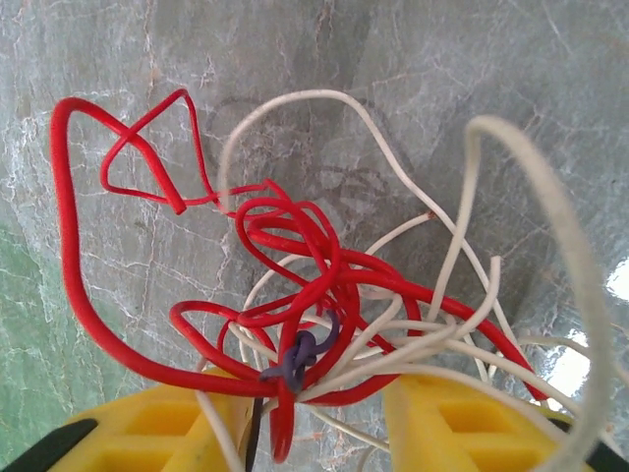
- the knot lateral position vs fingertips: left 0.4 centimeters
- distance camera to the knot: 7.9 centimeters
